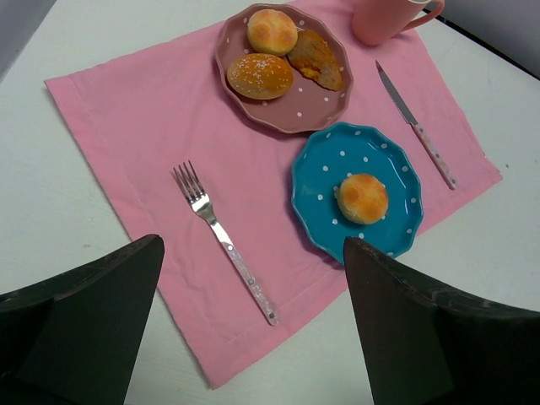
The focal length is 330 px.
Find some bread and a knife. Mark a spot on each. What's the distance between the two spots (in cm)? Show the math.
Bread: at (362, 197), depth: about 40.7 cm
Knife: at (413, 126), depth: about 51.0 cm
Difference across the image: about 15.8 cm
Depth difference = 51.0 - 40.7 = 10.3 cm
Distance = sqrt(difference across the image^2 + depth difference^2) = sqrt(15.8^2 + 10.3^2) = 18.9 cm
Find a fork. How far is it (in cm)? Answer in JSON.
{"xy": [227, 245], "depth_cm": 38.7}
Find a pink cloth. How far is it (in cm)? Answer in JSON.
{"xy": [127, 118], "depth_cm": 38.7}
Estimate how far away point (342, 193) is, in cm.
41.6
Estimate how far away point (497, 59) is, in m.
0.610
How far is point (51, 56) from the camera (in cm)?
38.1
